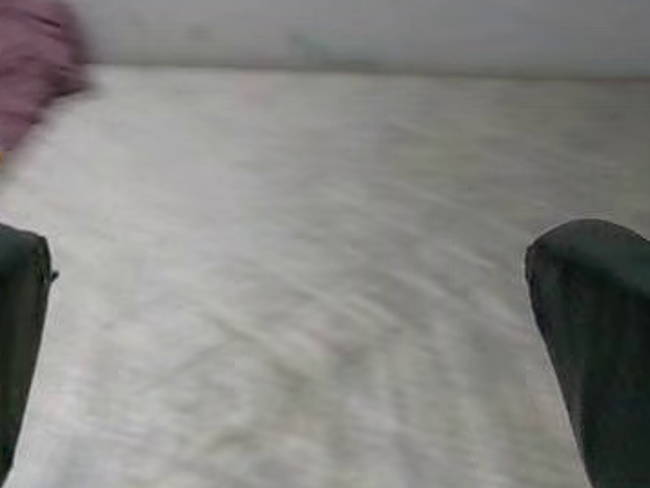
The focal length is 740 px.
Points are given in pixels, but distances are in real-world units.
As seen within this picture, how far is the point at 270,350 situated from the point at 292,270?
132mm

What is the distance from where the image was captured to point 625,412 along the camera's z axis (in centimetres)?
8.7

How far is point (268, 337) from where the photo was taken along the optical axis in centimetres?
70.2

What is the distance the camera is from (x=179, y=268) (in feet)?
2.582

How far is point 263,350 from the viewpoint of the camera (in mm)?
686

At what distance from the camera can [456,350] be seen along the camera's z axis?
706mm

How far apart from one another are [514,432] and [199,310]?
304 millimetres

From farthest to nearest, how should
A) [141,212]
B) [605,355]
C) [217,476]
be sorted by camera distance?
[141,212], [217,476], [605,355]

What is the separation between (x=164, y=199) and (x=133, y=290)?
19.0 cm

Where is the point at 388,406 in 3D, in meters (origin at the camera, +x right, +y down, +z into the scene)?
(0.051, 0.135, 0.639)

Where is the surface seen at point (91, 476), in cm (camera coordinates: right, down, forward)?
(-17.5, 17.4, 55.0)

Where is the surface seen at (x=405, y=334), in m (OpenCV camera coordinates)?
(0.073, 0.084, 0.721)

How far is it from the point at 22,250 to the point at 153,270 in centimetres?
70.7

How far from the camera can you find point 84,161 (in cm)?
98.7

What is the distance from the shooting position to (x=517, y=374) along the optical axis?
27.04 inches

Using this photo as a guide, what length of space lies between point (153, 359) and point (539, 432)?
1.080ft

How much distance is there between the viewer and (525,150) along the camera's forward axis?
109.7cm

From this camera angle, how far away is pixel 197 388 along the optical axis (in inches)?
25.03

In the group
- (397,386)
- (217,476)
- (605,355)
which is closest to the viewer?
(605,355)

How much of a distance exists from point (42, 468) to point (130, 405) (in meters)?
0.088

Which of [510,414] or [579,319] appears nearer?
[579,319]

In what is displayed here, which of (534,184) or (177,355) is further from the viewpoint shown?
(534,184)

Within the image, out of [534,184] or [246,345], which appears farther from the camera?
[534,184]
